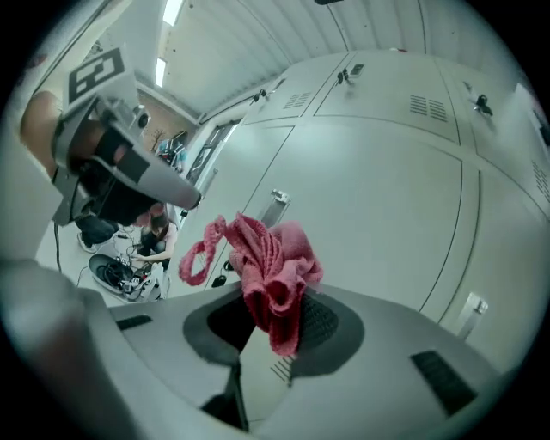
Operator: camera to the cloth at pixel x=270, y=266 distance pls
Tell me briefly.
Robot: Seen from the camera, the cloth at pixel x=270, y=266 lies at a depth of 90 mm.
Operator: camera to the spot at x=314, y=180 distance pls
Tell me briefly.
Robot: Seen from the camera, the spot at x=314, y=180 lies at a depth of 178 mm.
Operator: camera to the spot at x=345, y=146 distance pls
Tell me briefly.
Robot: Seen from the camera, the spot at x=345, y=146 lies at a depth of 164 mm.
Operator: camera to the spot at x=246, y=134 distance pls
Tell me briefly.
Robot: Seen from the camera, the spot at x=246, y=134 lies at a depth of 342 mm.
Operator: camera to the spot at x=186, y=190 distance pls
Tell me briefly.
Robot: Seen from the camera, the spot at x=186, y=190 lies at a depth of 104 mm.
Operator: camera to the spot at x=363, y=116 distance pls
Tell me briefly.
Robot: Seen from the camera, the spot at x=363, y=116 lies at a depth of 156 mm.
